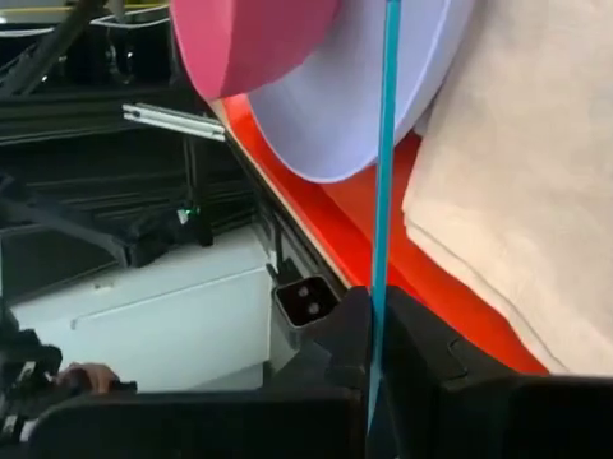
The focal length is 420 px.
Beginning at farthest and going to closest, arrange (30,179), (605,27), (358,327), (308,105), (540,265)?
(30,179) > (308,105) > (540,265) > (605,27) > (358,327)

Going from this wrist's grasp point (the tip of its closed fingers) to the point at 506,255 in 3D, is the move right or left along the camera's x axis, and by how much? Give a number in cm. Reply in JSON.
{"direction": "right", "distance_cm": 6.5}

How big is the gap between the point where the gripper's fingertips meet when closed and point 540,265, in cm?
8.2

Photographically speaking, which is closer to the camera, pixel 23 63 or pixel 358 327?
pixel 358 327

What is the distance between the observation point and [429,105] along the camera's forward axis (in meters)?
0.19

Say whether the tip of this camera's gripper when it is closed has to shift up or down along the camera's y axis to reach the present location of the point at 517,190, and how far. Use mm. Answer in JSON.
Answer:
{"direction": "up", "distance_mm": 34}

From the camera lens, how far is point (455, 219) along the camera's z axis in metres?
0.19

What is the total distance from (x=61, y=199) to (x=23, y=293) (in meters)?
0.64

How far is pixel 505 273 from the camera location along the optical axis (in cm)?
16.6

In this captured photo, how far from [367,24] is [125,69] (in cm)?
345.8

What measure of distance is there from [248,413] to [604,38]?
0.14 metres

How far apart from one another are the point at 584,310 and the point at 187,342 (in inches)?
130.14

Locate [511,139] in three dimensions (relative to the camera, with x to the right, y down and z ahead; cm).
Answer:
(7.9, -3.5, 15.4)

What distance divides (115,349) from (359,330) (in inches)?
127.06

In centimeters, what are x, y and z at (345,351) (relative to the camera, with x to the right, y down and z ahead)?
(0.7, 2.0, 6.8)

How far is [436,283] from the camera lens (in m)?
0.21

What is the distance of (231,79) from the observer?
20.7cm

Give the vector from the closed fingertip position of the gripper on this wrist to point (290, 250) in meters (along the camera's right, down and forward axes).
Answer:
(-0.032, 0.001, 0.288)

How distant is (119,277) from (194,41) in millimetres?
2954

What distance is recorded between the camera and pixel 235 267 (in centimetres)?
327.7

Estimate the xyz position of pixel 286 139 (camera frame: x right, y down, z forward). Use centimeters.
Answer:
(-1.4, -6.6, 30.3)

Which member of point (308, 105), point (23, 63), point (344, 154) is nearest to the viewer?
point (344, 154)

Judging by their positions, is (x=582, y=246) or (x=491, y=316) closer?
(x=582, y=246)

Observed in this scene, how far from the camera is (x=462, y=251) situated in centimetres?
18.6

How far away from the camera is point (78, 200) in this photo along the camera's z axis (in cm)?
260.8

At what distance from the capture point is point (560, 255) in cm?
14.1
